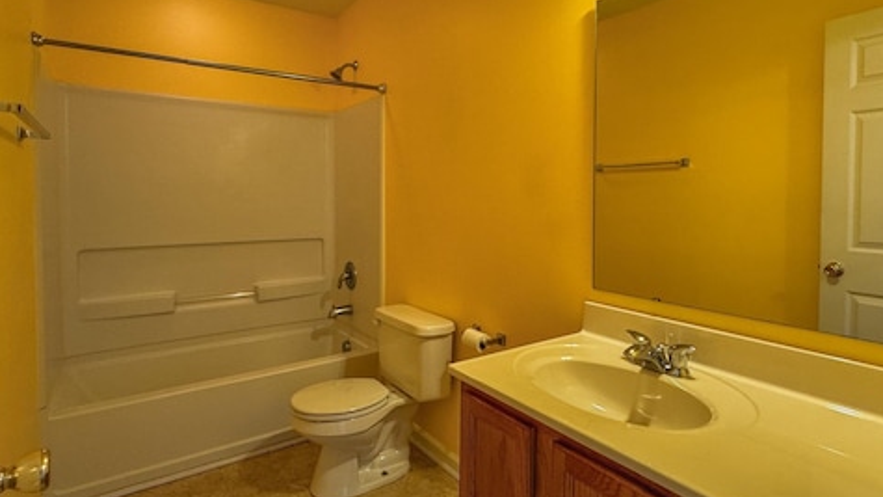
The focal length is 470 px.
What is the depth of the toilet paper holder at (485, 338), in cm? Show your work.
Opposite edges: (461, 331), (505, 346)
Real size ≈ 18.2 cm
Size in the image = √((505 − 461)² + (346 − 331)²) = 46 px
Distance from the camera = focal length × real size / size in the image = 470 × 18.2 / 46 = 186.0 cm
